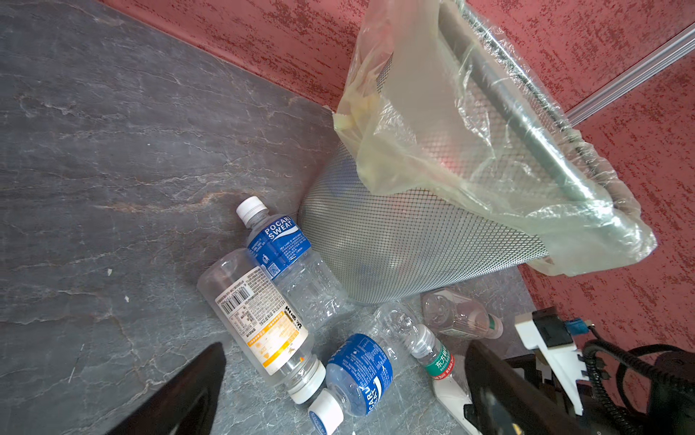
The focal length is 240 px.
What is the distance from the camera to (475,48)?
132 mm

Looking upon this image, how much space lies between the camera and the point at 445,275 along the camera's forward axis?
0.819 ft

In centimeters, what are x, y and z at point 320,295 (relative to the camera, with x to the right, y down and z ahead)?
(-2.7, 8.2, 26.9)

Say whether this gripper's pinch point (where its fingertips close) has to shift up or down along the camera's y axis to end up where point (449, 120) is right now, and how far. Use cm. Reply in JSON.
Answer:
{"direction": "up", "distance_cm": 10.2}

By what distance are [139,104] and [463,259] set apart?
1.381 feet

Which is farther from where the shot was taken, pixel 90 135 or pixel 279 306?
pixel 90 135

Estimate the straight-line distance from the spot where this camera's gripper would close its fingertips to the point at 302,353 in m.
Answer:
0.160

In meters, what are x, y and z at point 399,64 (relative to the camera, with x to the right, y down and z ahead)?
(0.034, -0.089, 0.153)

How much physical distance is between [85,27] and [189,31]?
0.454ft

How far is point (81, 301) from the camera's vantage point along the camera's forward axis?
8.25 inches

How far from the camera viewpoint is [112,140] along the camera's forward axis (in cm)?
27.9

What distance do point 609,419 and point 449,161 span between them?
12.51 inches

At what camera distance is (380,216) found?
23.8cm

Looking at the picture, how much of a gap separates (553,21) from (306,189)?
571 millimetres

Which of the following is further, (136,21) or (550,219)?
(136,21)

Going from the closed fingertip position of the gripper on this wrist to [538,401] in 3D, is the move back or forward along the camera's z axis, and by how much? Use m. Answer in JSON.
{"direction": "back", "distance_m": 0.029}

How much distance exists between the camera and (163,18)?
40.0cm

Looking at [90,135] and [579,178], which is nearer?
[579,178]

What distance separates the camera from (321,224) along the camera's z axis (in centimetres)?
30.3

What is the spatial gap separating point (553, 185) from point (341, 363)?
0.765 feet

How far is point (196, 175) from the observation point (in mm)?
314

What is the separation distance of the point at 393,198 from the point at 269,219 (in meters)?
0.148

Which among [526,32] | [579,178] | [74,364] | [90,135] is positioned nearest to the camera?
[579,178]

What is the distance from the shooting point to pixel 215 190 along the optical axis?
31.9 centimetres

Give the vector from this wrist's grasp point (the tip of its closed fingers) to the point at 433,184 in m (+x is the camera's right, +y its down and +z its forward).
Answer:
(0.059, -0.070, 0.066)

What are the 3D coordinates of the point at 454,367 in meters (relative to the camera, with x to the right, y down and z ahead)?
(0.164, 0.211, 0.364)

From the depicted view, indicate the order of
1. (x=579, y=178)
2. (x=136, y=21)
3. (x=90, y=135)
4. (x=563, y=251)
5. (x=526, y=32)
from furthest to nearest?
(x=526, y=32) > (x=136, y=21) > (x=90, y=135) > (x=563, y=251) > (x=579, y=178)
